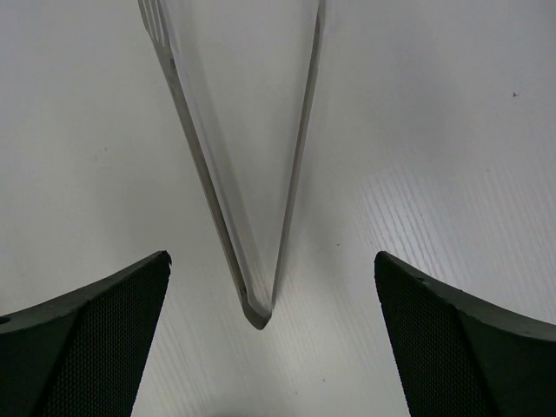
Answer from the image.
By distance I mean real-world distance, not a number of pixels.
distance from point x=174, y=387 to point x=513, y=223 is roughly 28cm
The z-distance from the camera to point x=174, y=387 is 27cm.
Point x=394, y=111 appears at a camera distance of 25cm.
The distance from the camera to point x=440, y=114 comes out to 24cm.
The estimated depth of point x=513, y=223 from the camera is 24cm.
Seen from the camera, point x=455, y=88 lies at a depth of 24cm.
